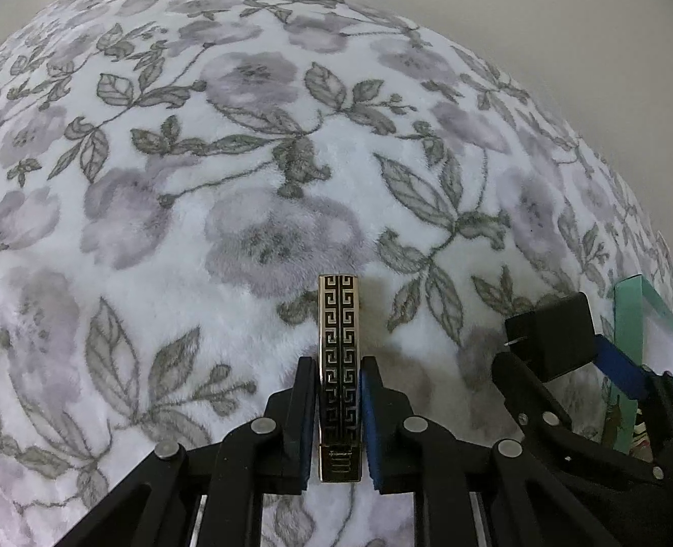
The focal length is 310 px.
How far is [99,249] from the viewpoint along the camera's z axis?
0.12 metres

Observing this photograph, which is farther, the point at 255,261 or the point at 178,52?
the point at 178,52

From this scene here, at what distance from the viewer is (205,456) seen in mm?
67

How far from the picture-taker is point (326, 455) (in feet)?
0.34

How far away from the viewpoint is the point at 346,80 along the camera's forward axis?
18.3 cm

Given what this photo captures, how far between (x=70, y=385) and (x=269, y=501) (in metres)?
0.10

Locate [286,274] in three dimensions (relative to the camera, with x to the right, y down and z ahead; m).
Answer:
(-0.022, 0.000, 0.134)

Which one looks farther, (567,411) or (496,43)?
(496,43)

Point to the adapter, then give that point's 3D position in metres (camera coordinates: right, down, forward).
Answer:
[549,323], at (0.108, 0.024, 0.131)

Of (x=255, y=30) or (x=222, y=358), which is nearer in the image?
(x=222, y=358)

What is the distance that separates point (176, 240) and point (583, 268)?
0.886ft

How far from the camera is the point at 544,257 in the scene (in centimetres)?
17.7

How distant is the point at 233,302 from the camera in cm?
12.5

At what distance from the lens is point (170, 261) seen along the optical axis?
0.405 ft

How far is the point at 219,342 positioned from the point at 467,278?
4.94 inches

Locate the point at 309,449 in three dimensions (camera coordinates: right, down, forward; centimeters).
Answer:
(-0.7, 4.7, 7.4)

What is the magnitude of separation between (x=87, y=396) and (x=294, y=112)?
18.1 cm

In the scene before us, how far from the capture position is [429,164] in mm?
173
